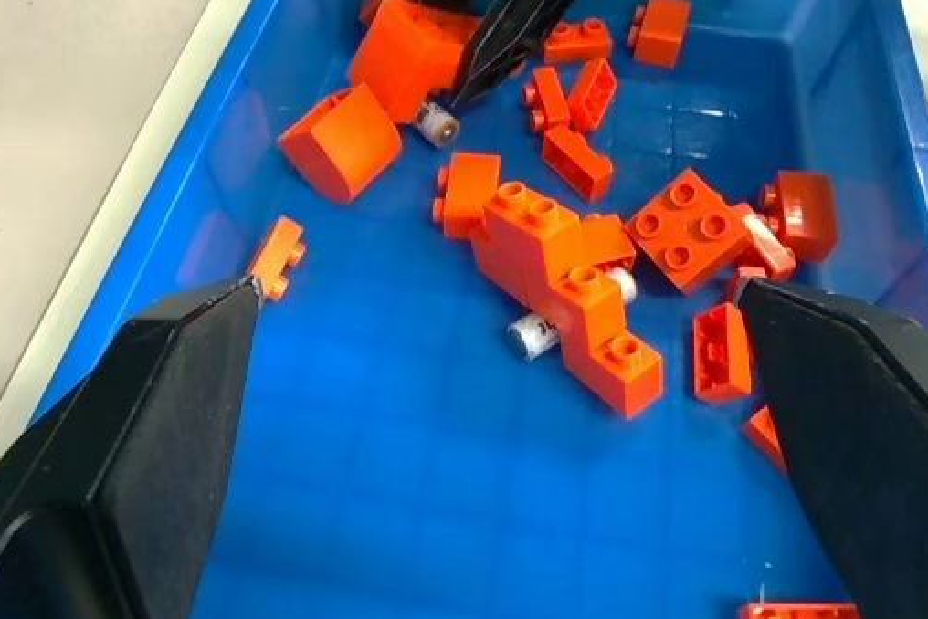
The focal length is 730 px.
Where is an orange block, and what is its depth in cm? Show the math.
Location: (342, 143)
Edges: (305, 177), (384, 111)
Size in pixels = √((384 − 305)² + (177 − 111)²) = 103 px
True size ≈ 3.7 cm
Distance from the camera = focal length × true size / size in pixels = 730 × 3.7 / 103 = 26.2 cm
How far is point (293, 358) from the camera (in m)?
0.236
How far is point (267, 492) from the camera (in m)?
0.212
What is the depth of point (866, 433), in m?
0.073
